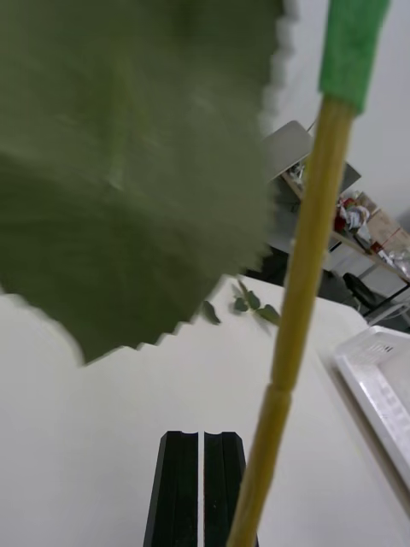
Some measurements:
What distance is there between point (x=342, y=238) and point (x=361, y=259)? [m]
Approximately 2.1 metres.
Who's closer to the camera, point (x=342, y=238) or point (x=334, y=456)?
Point (x=334, y=456).
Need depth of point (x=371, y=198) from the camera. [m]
Approximately 2.9 metres.
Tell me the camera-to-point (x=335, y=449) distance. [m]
Approximately 0.5 metres.
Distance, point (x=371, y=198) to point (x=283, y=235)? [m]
Approximately 0.8 metres.
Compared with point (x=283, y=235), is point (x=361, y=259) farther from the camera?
Yes.
